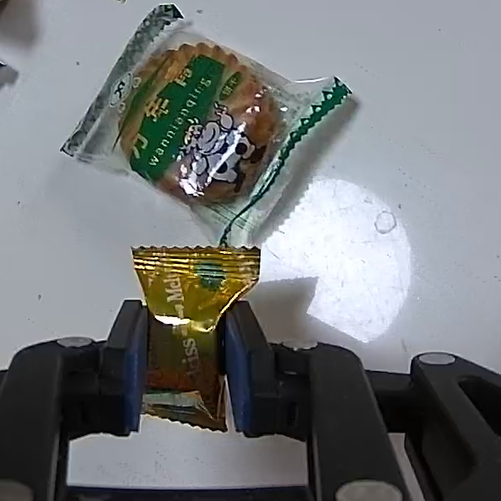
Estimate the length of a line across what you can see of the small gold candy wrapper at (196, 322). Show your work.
Real span ≈ 4.3 cm
Edges: (196, 247), (196, 426)
Apparent span = 426 - 247 = 179 px
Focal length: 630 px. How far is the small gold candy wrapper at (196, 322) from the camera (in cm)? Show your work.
Distance = focal length × real span / apparent span = 630 × 4.3 / 179 = 15.1 cm
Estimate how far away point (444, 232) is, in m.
0.180
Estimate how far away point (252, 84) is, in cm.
19.8
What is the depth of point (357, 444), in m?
0.066
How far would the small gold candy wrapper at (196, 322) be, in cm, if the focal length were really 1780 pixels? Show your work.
Distance = focal length × real span / apparent span = 1780 × 4.3 / 179 = 42.8 cm
